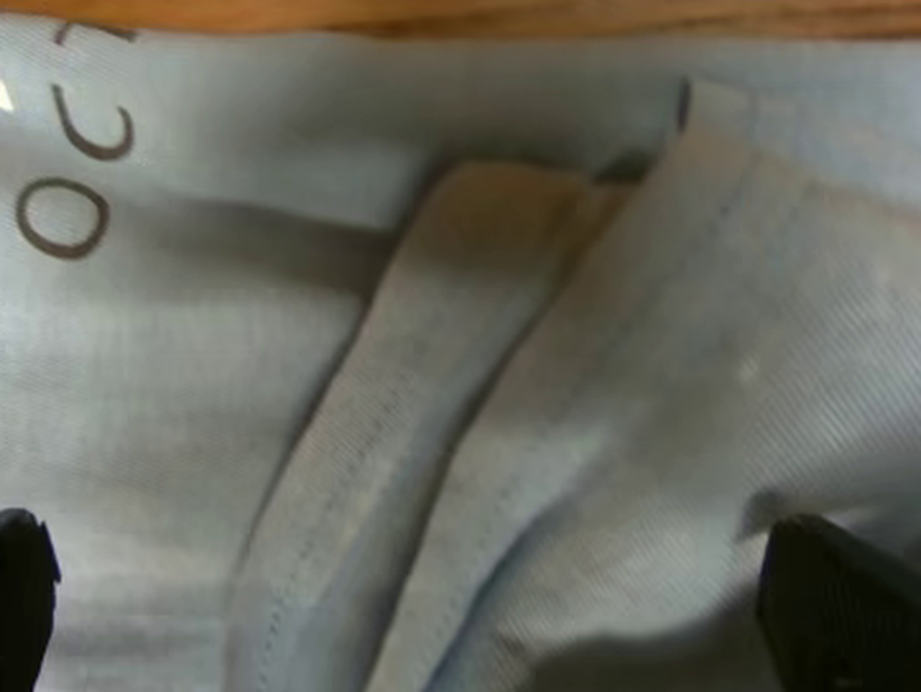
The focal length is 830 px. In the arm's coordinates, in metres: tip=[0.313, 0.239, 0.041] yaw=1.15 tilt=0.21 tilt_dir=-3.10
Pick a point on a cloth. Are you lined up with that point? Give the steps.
Cloth: at (409, 330)
Where the gripper would land: (428, 425)
Offset right in the image ≈ -0.003 m
Offset up in the image ≈ 0.015 m
Image right, in the arm's axes = (cos(yaw), sin(yaw)) = (cos(1.15), sin(1.15)) = (0.408, 0.913)
Image up, in the arm's axes = (-sin(yaw), cos(yaw)) = (-0.913, 0.408)
Move = offset right · image right + offset up · image up = -0.003 · (0.408, 0.913) + 0.015 · (-0.913, 0.408) = (-0.015, 0.003) m
Target = tip + move = (0.313, 0.239) + (-0.015, 0.003) = (0.298, 0.242) m
Distance to move = √((-0.015)² + 0.003²) = 0.015 m
Lined up (within 0.02 m)? 0.015 < 0.02, so yes
